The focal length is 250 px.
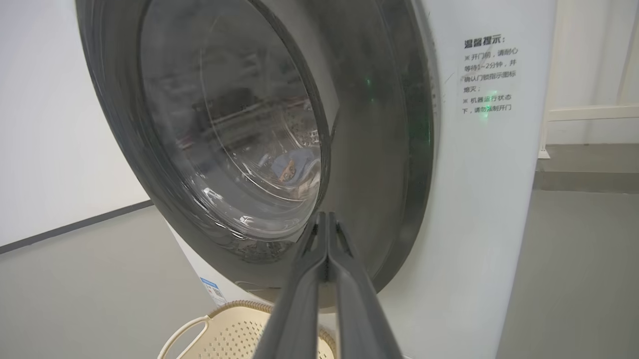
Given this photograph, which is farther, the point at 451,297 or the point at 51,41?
the point at 51,41

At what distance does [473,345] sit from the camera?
0.787 feet

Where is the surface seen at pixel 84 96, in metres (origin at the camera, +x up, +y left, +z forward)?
(0.434, 1.217, 1.220)

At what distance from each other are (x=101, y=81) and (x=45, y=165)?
146.1cm

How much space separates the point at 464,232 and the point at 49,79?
5.917 feet

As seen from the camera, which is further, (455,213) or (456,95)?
(455,213)

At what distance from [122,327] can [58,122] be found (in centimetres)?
121.0

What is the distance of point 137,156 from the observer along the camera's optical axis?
37.2cm

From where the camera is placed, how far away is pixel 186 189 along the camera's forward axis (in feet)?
1.29

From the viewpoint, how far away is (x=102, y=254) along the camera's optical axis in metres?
1.02

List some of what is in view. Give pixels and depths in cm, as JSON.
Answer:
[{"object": "sticker", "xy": [488, 74], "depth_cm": 14.1}]

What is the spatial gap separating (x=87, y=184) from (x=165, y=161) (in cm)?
142.0

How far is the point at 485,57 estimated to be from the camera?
13.8 centimetres

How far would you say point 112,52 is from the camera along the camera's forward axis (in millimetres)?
292

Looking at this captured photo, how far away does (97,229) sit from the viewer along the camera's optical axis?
1.29 meters

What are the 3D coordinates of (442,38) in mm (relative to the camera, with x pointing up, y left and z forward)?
(85, -74, 144)

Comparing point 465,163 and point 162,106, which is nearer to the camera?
point 465,163

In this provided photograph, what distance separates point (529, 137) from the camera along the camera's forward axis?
14.5 cm
